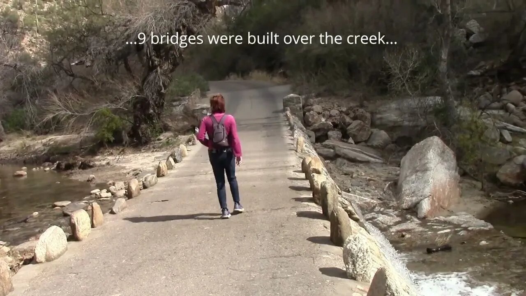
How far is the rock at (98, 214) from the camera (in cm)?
732.8
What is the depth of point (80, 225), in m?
6.70
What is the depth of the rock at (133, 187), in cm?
950.0
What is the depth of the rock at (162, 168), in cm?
1156.2
